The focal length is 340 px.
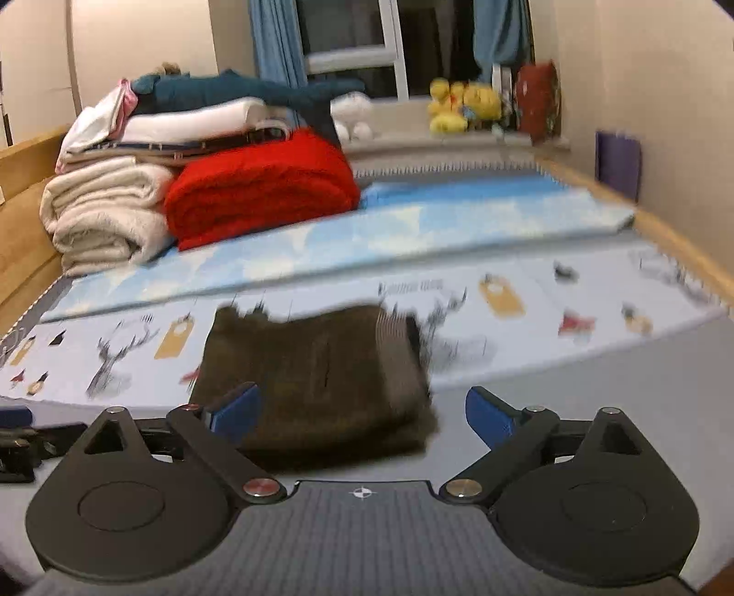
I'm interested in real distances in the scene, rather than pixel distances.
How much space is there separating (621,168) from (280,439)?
1.45m

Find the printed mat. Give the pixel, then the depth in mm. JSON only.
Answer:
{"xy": [551, 298], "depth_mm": 565}

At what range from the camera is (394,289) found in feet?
2.13

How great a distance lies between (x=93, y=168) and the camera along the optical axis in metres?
0.82

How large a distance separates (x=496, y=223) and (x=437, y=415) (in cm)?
60.7

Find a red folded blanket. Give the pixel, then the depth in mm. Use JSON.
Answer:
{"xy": [262, 188], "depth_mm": 867}

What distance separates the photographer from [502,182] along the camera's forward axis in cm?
113.6

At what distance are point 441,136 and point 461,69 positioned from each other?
1032 millimetres

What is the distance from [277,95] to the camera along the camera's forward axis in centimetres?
90.9

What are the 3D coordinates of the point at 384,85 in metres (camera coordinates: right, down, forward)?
(0.128, -1.446, 1.879)

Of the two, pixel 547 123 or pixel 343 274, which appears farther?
pixel 547 123

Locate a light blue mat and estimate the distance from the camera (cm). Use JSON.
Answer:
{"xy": [459, 215], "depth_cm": 88.6}

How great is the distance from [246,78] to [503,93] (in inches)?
44.15

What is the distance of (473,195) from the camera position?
1.03 metres

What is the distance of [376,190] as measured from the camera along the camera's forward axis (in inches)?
43.06

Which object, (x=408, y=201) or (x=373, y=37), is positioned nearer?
(x=408, y=201)

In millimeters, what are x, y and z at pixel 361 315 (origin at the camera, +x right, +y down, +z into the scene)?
(-5, 10, 451)

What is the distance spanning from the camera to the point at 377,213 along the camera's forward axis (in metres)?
0.95

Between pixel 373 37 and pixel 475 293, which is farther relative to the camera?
pixel 373 37

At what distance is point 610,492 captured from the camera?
4.6 centimetres
